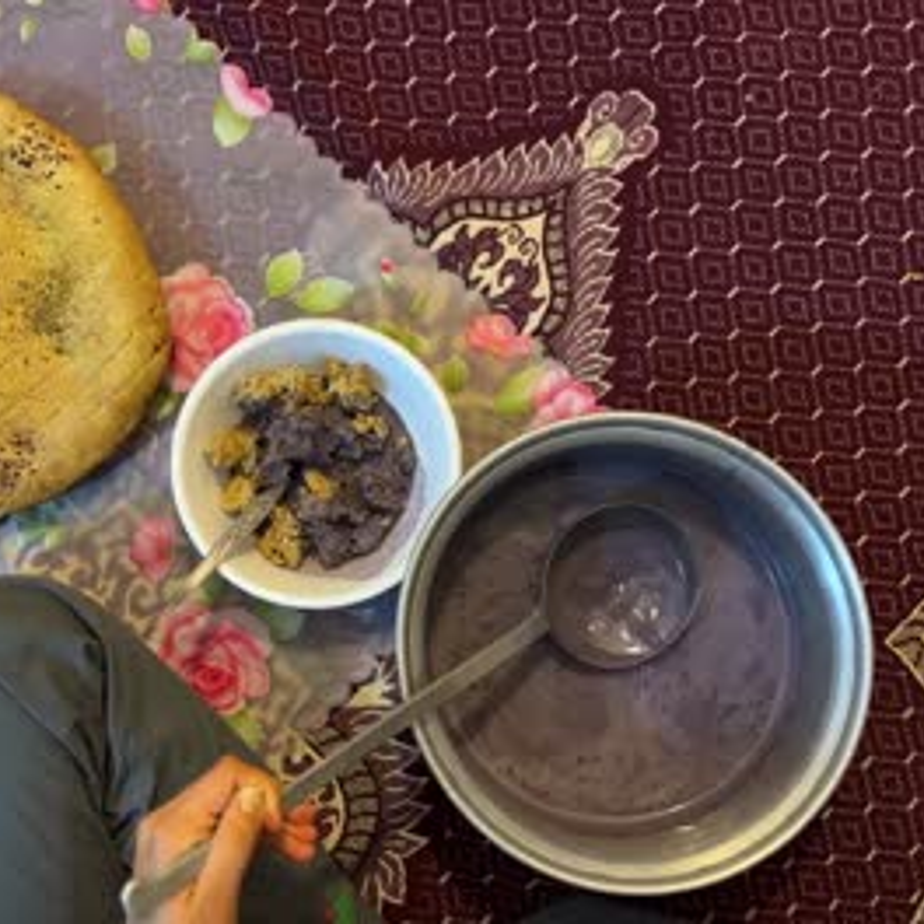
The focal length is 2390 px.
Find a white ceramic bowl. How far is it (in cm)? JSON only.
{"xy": [222, 414], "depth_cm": 130.4}
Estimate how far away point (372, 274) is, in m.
1.341
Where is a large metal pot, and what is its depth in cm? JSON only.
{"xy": [799, 694], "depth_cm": 124.6}
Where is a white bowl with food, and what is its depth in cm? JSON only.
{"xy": [316, 460], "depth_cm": 129.5}
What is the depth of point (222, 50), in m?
1.357
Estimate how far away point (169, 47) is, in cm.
135.9
